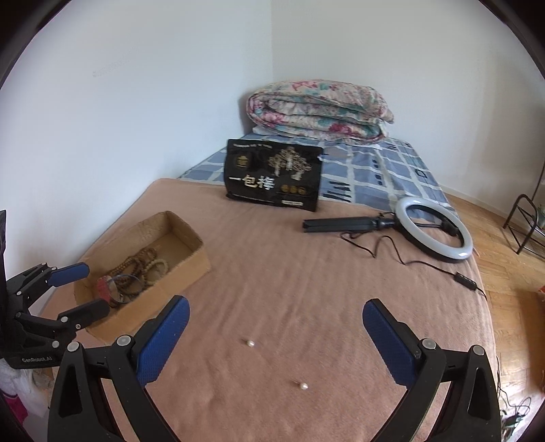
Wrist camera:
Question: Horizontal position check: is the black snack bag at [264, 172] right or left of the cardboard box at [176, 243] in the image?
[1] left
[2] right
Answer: [2]

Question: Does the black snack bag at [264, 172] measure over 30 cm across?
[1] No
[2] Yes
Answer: [1]

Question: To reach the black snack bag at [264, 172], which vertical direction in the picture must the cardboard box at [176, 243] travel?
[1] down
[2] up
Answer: [2]

